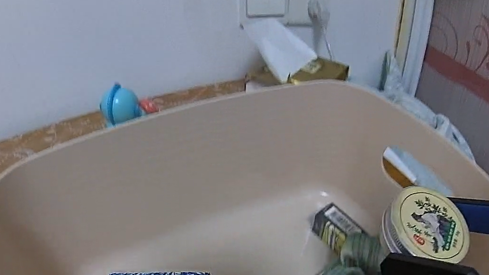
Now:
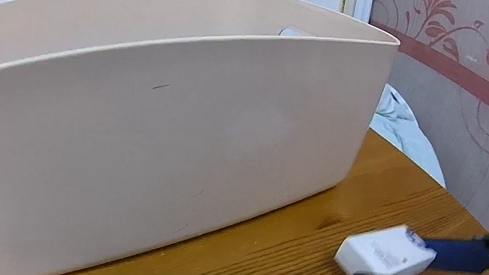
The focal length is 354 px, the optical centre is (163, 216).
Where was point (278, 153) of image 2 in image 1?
out of view
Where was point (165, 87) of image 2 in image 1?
out of view
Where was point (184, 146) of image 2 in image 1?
out of view
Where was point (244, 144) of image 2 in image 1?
out of view
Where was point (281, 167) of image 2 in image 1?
out of view
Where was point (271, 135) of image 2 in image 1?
out of view
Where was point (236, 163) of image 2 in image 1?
out of view
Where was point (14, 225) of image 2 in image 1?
out of view
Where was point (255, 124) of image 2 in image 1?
out of view
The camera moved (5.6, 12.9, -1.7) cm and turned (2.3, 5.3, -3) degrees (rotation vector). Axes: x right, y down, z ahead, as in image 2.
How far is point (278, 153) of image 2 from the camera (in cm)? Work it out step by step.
In image 1: out of view, so can't triangulate
Depth by eye ≈ 17.0 cm
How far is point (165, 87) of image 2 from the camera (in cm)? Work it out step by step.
In image 1: out of view, so can't triangulate
Depth by eye ≈ 11.6 cm
